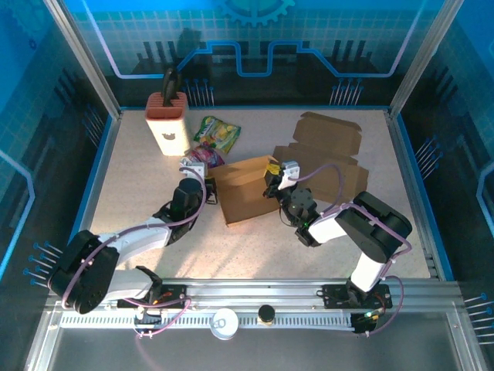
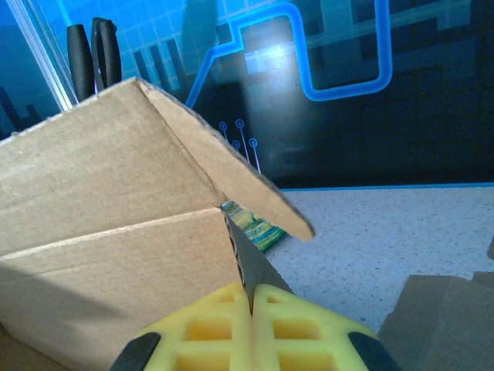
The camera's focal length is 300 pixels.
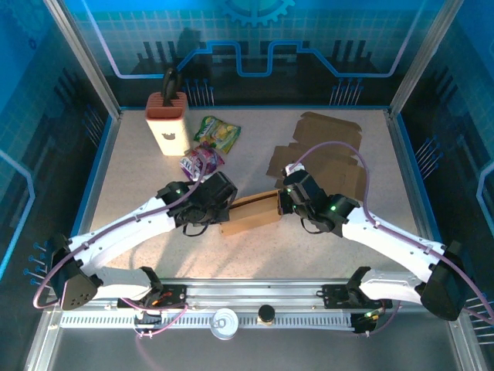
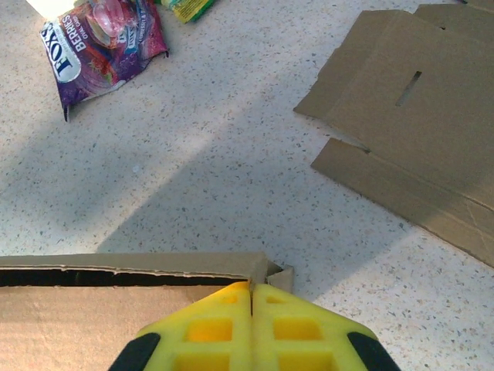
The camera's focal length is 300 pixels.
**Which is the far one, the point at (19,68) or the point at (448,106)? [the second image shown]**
The point at (19,68).

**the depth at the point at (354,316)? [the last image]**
229 millimeters.

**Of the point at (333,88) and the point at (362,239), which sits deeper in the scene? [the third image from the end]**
The point at (333,88).

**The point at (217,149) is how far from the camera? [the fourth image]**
300 millimeters.

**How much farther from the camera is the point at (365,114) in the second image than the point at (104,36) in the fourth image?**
124 millimeters.

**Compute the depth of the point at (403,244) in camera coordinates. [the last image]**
239 millimeters.

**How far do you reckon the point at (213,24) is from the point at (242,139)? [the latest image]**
163 millimeters.

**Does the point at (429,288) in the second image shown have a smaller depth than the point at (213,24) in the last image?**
Yes.

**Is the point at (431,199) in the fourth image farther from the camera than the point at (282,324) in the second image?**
Yes.

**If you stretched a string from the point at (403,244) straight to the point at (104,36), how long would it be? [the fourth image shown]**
373 millimeters.

